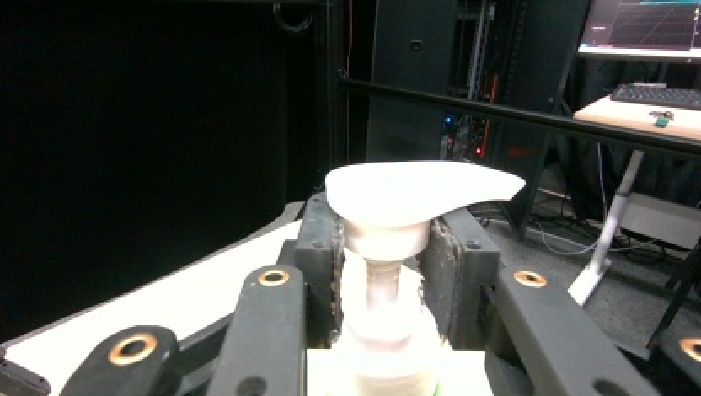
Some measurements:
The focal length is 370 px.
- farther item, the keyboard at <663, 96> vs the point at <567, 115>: the point at <567, 115>
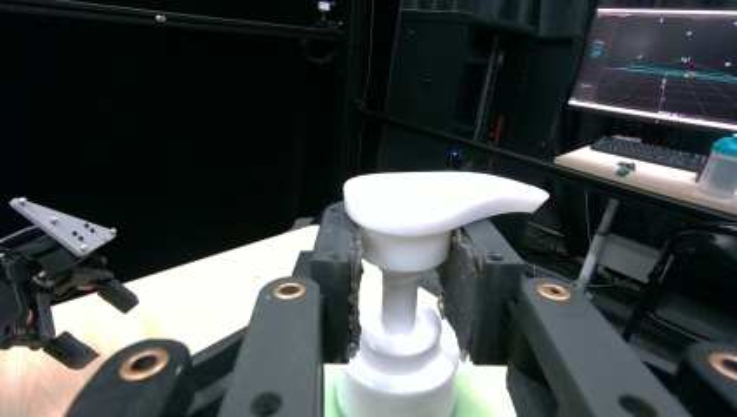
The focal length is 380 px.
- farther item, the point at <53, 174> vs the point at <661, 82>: the point at <661, 82>
